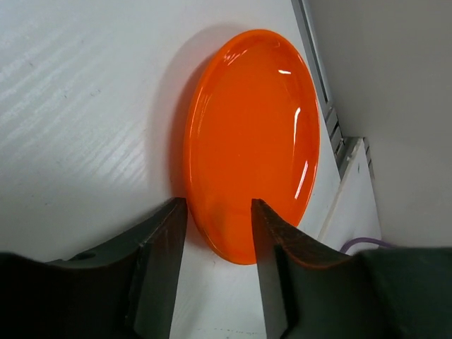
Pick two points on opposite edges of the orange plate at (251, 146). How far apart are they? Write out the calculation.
Physical size ~ 14.3 cm
Edges: (252, 30), (252, 263)
Size in the image = 263 - 30 = 233 px
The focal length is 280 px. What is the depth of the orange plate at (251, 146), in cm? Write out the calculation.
Distance = focal length * physical size / size in the image = 280 * 14.3 / 233 = 17.2 cm
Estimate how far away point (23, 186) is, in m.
0.096
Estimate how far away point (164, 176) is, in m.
0.142
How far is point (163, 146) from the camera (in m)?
0.139
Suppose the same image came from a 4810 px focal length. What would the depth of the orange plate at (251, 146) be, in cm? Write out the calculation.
Distance = focal length * physical size / size in the image = 4810 * 14.3 / 233 = 295.2 cm
